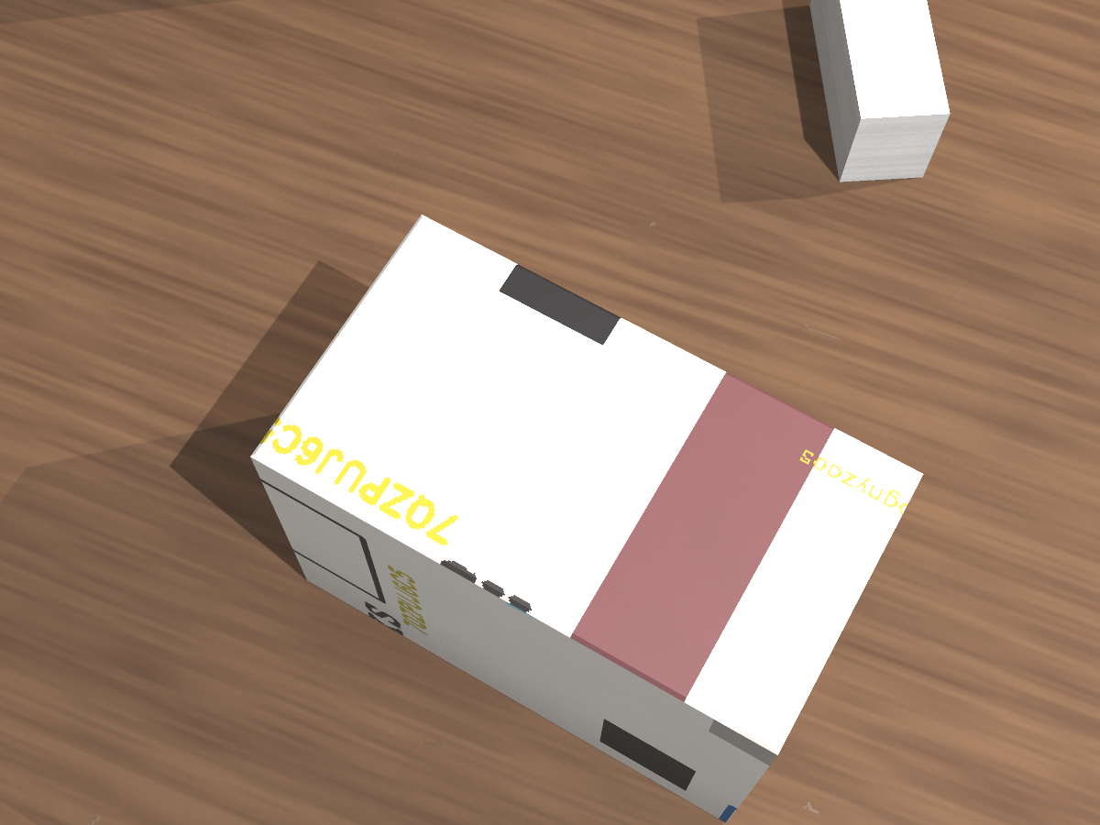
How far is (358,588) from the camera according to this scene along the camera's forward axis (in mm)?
353

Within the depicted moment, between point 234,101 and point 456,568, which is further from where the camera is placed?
point 234,101

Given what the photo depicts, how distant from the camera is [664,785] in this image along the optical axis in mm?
356

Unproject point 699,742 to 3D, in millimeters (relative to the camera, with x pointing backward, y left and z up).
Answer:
(-303, -29, -65)

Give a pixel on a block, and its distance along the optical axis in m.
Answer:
(880,85), 0.399 m

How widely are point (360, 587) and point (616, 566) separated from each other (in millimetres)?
80

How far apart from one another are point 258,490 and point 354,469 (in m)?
0.09

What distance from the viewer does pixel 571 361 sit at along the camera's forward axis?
30.9 centimetres

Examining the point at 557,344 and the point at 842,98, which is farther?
the point at 842,98

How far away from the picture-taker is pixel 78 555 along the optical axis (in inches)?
14.94

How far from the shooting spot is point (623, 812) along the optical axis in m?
0.36

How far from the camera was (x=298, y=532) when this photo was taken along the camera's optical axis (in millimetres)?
336

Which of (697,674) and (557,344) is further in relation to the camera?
(557,344)

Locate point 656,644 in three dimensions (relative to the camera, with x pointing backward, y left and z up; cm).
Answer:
(-28.7, -2.0, -4.3)

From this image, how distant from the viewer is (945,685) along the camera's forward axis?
0.37 metres

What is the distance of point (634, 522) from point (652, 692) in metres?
0.03

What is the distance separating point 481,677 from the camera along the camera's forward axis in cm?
36.4
